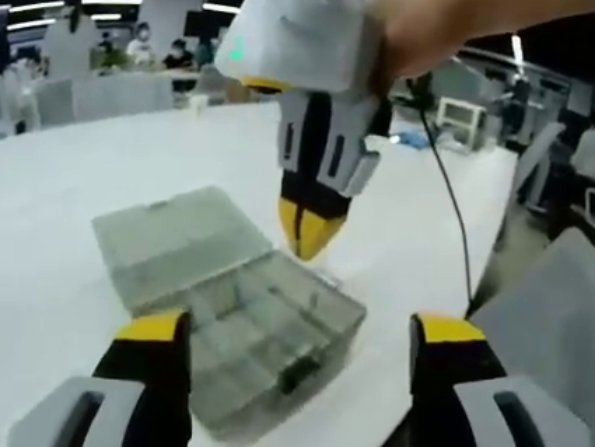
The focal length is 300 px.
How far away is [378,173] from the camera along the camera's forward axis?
2.306 ft

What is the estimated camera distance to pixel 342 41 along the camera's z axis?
0.389ft

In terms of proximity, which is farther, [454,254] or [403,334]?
[454,254]

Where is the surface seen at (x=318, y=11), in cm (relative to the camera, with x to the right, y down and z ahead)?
(0.9, -8.8, 10.2)

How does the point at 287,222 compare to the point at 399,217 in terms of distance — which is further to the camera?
the point at 399,217

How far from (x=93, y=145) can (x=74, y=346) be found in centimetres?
65.9

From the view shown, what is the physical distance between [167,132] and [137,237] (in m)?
0.66

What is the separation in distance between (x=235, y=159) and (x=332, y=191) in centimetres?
52.1

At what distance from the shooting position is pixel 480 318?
0.28 meters

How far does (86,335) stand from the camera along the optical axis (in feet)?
0.71

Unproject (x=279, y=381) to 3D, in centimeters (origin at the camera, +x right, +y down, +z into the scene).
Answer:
(-1.2, 10.8, 18.2)

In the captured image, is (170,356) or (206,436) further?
(206,436)

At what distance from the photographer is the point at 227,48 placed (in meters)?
0.13

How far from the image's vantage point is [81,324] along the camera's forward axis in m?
0.23

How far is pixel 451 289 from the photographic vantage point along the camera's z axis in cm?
35.0

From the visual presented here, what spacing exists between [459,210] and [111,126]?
1.06m

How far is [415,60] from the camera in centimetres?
15.7
